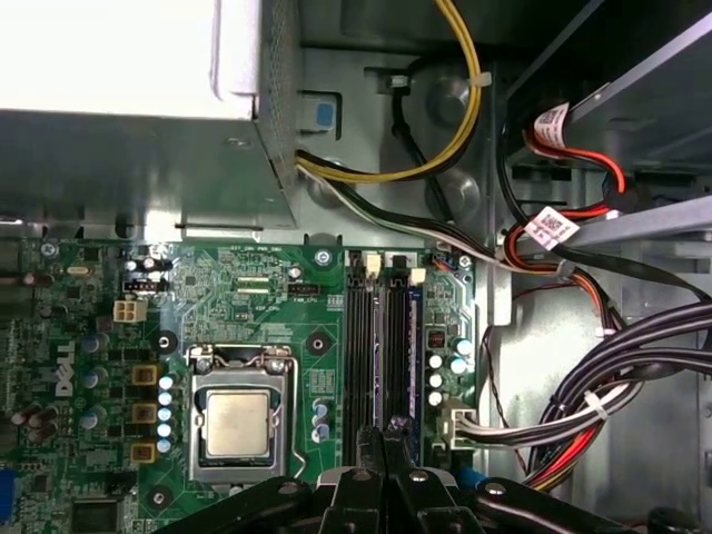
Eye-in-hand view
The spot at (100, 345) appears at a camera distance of 0.21 m.
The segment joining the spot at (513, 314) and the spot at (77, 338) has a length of 0.23 m.
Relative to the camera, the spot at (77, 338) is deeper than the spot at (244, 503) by 0.12 m.
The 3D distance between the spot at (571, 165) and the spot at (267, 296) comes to 0.17 m.
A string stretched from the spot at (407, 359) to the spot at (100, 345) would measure 0.15 m.
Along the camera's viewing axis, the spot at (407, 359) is 0.21 m out.
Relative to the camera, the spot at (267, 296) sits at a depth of 0.22 m.
